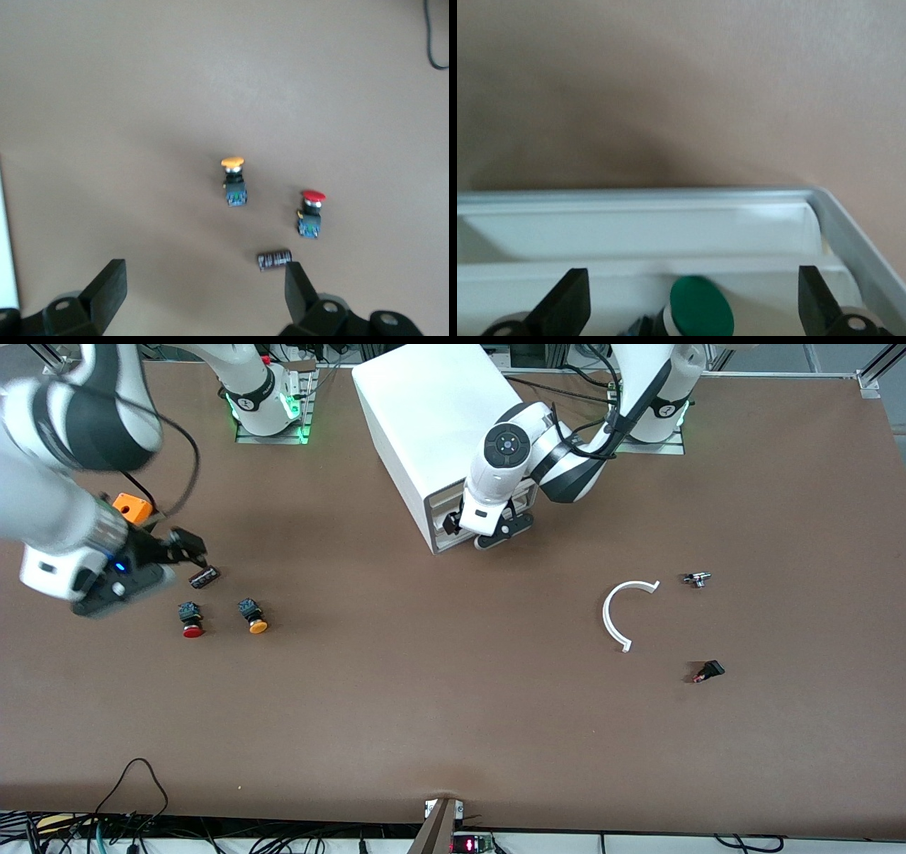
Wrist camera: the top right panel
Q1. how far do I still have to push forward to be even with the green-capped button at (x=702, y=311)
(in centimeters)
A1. 0.7 centimeters from the fingertips.

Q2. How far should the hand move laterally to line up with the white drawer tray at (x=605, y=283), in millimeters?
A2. It comes to 49 millimeters left.

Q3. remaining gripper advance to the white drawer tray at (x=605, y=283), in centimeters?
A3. Still 1.8 centimeters.

